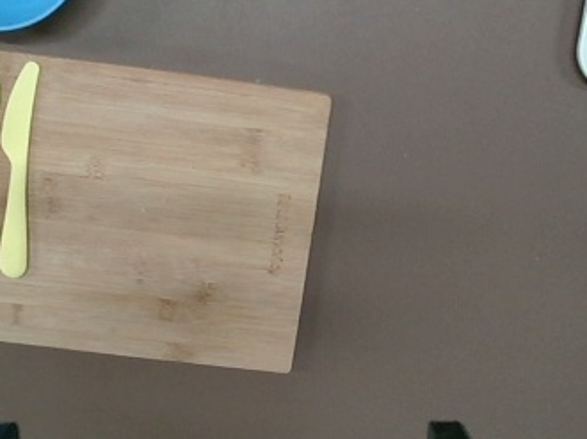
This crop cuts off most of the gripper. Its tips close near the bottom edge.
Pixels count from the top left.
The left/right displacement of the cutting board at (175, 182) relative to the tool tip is 65 mm to the left.
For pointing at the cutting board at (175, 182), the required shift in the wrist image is up.
